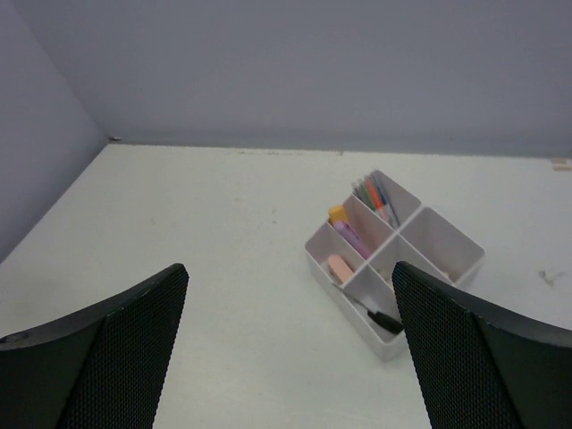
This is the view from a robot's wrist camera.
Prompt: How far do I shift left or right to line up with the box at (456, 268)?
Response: From here, 21.2 cm to the right.

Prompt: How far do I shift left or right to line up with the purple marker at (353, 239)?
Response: From here, 8.5 cm to the right.

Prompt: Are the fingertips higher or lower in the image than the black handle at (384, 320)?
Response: The fingertips are higher in the image.

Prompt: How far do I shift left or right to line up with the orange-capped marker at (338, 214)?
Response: From here, 6.5 cm to the right.

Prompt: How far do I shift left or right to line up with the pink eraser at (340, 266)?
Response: From here, 7.0 cm to the right.

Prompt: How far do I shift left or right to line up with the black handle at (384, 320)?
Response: From here, 11.7 cm to the right.

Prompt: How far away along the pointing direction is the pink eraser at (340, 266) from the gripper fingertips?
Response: I'd say 19.8 cm.

